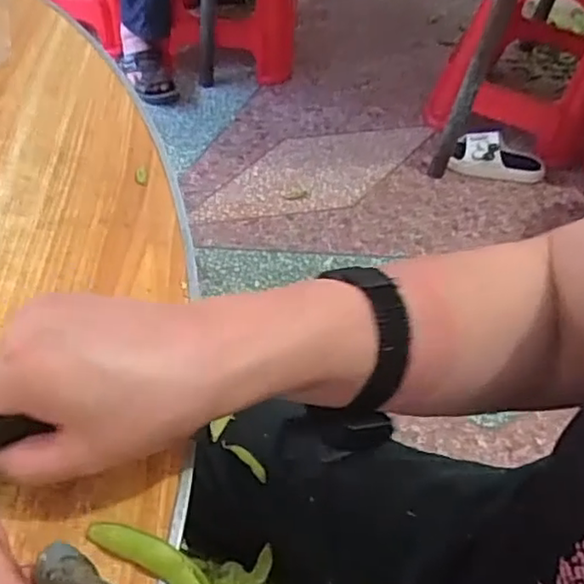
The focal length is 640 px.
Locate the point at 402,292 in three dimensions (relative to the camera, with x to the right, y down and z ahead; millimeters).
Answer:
(50, 2, 322)

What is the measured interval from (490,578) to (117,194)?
1.175 ft

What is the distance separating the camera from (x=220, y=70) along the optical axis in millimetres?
1664

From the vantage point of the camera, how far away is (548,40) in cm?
187.8

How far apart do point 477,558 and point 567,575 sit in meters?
0.22

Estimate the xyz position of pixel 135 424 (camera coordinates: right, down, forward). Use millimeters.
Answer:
(-62, 52, 239)

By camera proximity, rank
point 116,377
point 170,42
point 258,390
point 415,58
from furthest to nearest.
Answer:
1. point 415,58
2. point 170,42
3. point 258,390
4. point 116,377

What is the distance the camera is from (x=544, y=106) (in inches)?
60.10

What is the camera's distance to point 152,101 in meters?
1.58

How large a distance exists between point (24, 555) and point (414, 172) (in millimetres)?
1421

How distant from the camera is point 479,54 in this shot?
1320mm

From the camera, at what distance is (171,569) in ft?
0.84

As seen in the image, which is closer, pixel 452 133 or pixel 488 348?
pixel 488 348

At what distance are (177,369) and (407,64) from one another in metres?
1.75

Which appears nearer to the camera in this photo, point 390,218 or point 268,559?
point 268,559

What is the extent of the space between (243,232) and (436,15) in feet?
3.22

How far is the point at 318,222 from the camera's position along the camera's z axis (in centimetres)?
142.7

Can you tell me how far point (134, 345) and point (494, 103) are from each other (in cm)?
146.0

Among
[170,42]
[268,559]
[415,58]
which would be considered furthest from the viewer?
[415,58]

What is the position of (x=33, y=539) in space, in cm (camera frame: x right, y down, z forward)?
(-11.5, 11.1, 26.1)

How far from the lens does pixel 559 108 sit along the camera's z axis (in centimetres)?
154.0

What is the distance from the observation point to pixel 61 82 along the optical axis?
0.47 metres

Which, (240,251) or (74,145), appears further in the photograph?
(240,251)
